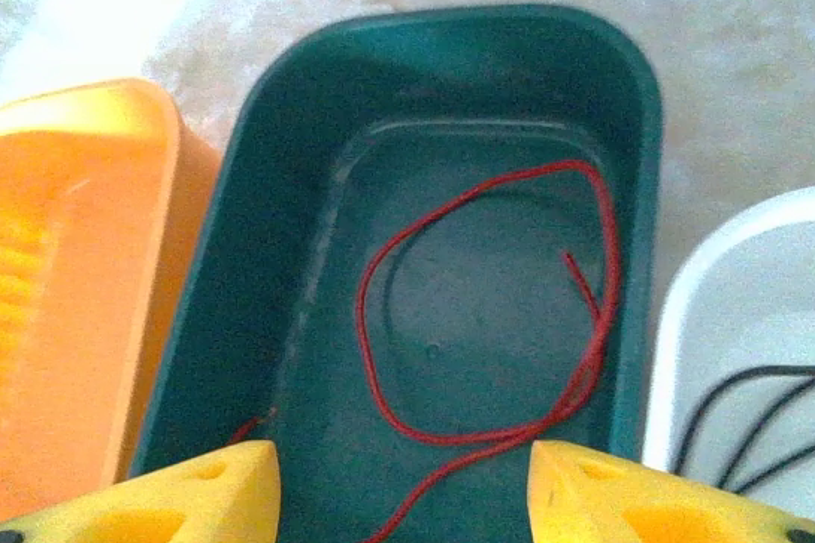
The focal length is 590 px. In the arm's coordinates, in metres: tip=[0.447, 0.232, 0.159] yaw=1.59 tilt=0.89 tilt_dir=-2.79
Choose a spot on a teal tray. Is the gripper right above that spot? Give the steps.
Teal tray: pixel (445, 27)
Where the gripper would land: (547, 474)
Offset right in the image ≈ -0.013 m
Offset up in the image ≈ 0.161 m
Image right, in the arm's axes = (cos(yaw), sin(yaw)) = (cos(1.59), sin(1.59)) = (-0.019, 1.000)
Image up, in the arm's axes = (-sin(yaw), cos(yaw)) = (-1.000, -0.019)
Move = offset right * image right + offset up * image up = -0.013 * (-0.019, 1.000) + 0.161 * (-1.000, -0.019) = (-0.161, -0.016) m
Target = tip + move = (0.447, 0.232) + (-0.161, -0.016) = (0.286, 0.216) m
Distance to move = sqrt((-0.161)^2 + (-0.016)^2) = 0.162 m
Lined up (within 0.02 m)? 0.162 >= 0.02, so no
